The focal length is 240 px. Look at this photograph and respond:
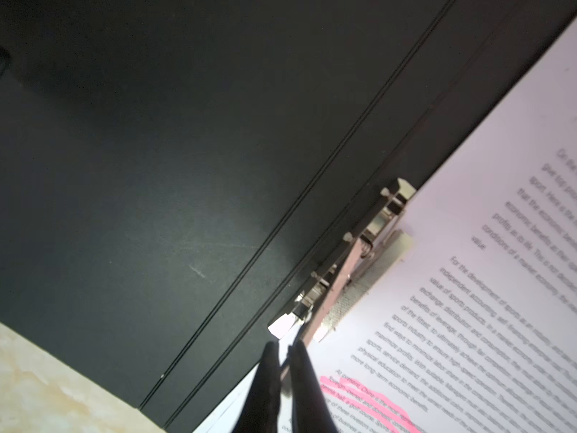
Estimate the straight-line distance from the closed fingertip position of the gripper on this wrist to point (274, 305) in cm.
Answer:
3.7

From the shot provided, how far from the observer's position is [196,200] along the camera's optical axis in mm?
118

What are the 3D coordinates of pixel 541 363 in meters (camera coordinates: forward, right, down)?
(0.131, 0.135, 0.073)

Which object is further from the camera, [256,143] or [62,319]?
[62,319]

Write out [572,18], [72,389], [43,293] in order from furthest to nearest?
1. [72,389]
2. [43,293]
3. [572,18]

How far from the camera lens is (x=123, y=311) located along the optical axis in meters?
0.137

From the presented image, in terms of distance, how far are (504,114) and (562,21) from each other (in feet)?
0.110

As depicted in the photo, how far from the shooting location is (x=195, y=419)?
0.154 metres

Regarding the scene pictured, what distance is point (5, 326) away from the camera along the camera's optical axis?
14.7 centimetres

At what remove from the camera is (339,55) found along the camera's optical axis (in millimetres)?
99

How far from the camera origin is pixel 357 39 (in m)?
0.097

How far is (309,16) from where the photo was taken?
0.096m

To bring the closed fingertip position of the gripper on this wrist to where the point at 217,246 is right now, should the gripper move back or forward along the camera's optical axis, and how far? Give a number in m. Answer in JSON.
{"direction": "forward", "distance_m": 0.030}

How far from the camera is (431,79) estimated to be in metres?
0.099

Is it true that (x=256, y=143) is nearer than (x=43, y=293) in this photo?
Yes

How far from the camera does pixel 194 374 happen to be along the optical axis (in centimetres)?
14.5

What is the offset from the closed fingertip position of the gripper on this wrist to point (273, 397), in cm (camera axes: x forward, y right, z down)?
(-2.8, -0.2, -0.4)

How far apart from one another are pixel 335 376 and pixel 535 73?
0.159 meters

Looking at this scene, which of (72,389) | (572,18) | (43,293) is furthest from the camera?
(72,389)

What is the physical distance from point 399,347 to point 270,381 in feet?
0.297

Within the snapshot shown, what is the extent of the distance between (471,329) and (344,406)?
81 mm

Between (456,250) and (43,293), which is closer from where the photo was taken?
(456,250)

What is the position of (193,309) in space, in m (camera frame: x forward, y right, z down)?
(0.134, -0.053, 0.048)

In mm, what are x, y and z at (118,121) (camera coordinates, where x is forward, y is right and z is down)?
(110, -78, -41)

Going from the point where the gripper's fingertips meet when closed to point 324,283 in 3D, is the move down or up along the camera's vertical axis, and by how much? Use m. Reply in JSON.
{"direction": "up", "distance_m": 0.020}

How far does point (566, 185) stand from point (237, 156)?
0.473 ft

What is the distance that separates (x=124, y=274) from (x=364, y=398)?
0.151 meters
